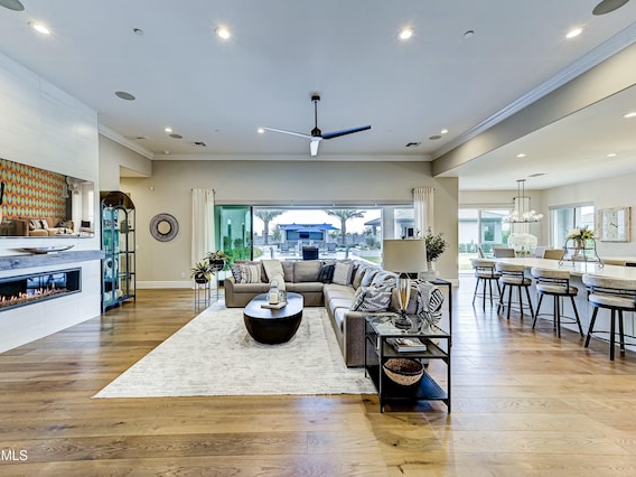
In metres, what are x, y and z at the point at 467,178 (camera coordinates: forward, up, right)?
(8.34, 1.65, 4.09)

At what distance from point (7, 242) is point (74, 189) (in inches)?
52.4

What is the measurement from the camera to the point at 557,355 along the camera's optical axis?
3.46m

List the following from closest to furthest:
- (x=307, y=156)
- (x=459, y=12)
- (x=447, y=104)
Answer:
(x=459, y=12), (x=447, y=104), (x=307, y=156)

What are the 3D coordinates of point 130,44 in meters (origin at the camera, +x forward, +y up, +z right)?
(3.16, 2.12, -2.05)

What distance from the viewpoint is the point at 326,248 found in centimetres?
853

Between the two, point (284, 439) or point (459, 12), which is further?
point (459, 12)

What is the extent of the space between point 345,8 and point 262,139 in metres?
3.97

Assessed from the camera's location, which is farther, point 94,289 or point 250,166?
point 250,166

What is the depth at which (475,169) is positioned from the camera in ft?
23.7

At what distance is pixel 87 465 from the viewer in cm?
173

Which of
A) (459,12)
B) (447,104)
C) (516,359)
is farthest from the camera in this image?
(447,104)

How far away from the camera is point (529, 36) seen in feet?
10.4

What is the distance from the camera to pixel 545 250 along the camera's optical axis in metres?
7.38

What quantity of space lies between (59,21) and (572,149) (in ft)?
25.5

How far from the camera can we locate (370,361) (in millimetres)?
2968

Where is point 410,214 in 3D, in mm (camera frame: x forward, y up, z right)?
(8327, 668, 2536)

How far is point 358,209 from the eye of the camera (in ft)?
27.5

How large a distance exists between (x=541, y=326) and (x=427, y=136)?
4066 mm

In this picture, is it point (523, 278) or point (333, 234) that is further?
point (333, 234)

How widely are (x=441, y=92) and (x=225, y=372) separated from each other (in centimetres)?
465

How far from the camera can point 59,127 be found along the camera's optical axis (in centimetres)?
423

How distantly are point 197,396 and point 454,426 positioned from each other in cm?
203
